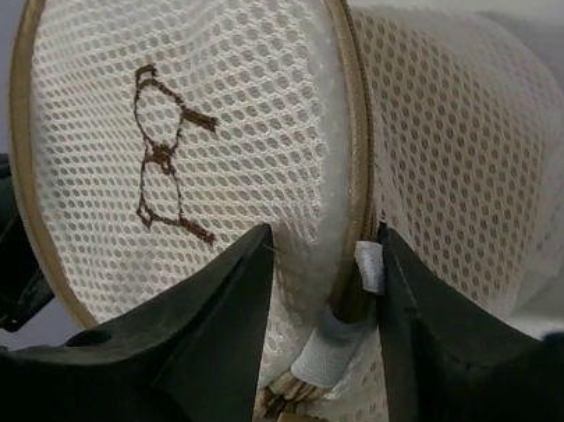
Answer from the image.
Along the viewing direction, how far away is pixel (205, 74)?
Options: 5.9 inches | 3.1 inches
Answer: 5.9 inches
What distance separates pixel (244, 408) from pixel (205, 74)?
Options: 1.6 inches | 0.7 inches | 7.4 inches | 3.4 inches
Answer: 3.4 inches
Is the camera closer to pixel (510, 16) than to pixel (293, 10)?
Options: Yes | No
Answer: No
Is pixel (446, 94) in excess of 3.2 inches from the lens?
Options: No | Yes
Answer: Yes
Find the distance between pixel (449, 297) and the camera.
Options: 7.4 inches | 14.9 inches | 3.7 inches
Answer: 3.7 inches
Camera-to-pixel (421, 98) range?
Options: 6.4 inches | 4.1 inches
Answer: 6.4 inches
